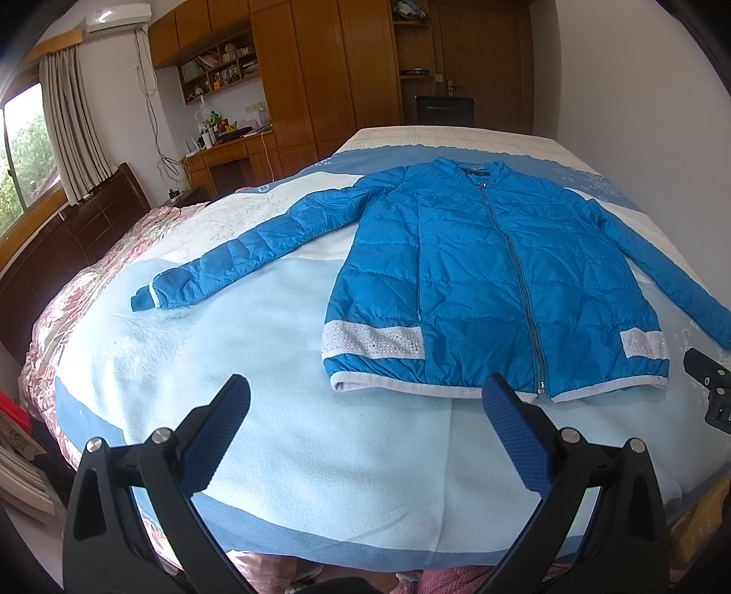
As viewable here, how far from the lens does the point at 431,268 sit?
1.018 feet

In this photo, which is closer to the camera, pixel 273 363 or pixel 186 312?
pixel 273 363

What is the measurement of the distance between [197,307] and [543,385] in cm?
42.3

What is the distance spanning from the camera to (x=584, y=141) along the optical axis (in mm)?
1113

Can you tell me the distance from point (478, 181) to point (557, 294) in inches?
13.09

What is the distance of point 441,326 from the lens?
9.98 inches

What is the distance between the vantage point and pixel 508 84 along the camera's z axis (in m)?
1.58

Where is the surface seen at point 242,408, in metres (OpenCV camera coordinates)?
(-0.050, 0.040, 0.097)

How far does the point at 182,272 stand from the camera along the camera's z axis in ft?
1.21

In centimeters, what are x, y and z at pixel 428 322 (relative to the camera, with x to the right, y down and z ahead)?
(5.3, 1.5, 25.8)

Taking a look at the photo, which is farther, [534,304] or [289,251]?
[289,251]

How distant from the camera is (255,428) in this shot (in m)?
0.22

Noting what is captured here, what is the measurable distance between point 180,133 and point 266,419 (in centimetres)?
309.0

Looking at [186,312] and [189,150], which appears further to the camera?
[189,150]

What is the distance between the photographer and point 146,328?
1.072 ft

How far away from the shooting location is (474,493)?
0.535ft

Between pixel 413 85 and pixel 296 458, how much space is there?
7.749 ft

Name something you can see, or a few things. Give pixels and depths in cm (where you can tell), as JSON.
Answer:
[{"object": "pink quilt", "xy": [67, 310]}, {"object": "desk", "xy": [228, 155], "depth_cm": 208.6}, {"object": "blue quilted jacket", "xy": [494, 278], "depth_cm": 28.7}, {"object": "bed", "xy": [283, 364], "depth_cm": 26.5}, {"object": "dark headboard", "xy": [78, 232]}]
